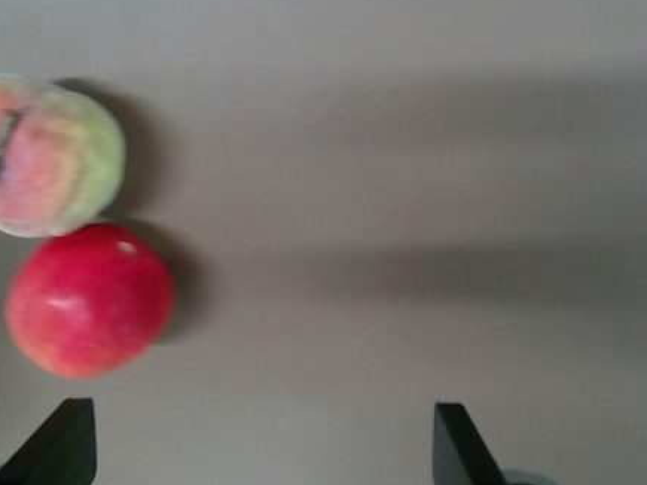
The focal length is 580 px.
the pomegranate at (x=89, y=301) depth (from camera) (meters) = 0.270
pixel (x=112, y=31) observed depth (meters) = 0.283
pixel (x=335, y=152) camera range (meters) = 0.293
